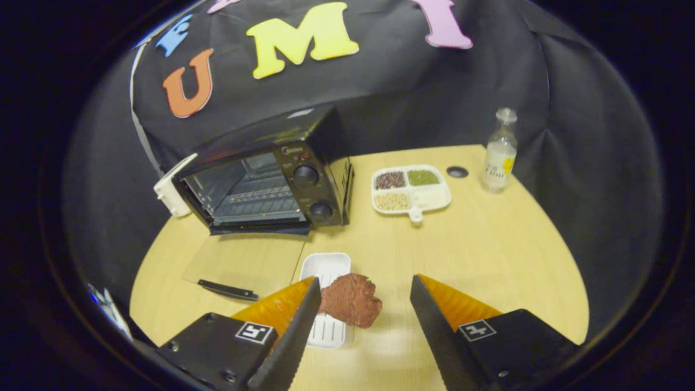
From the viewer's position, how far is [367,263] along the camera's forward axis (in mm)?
296

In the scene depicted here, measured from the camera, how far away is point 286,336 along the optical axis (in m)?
0.069

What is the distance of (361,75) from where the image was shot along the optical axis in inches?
19.98

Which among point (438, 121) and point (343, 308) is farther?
point (438, 121)

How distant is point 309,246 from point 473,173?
413 millimetres

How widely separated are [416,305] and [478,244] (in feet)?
0.721

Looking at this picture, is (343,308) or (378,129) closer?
(343,308)

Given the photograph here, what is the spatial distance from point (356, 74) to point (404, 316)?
26.73 inches

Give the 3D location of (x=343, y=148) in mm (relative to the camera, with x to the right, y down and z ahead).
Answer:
(-10, -121, 444)

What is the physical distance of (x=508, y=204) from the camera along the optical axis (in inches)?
12.26

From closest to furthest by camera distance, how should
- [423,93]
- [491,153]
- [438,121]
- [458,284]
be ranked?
[458,284]
[491,153]
[423,93]
[438,121]

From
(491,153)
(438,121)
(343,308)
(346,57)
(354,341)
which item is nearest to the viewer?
(343,308)

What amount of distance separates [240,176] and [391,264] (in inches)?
19.26

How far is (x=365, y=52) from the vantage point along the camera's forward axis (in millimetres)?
457

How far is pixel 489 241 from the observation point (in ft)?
0.864

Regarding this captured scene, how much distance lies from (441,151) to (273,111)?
0.559 m

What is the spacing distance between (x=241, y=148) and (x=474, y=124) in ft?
2.296

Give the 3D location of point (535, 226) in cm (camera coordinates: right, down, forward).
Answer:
(35.1, 6.4, 24.8)

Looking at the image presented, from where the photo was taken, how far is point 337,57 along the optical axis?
47.6 cm

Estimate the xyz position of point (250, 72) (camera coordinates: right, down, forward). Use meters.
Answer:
(-0.347, -0.481, 0.498)

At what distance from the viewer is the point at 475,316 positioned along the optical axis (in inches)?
2.68

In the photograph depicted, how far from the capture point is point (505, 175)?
308 millimetres

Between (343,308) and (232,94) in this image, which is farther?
(232,94)
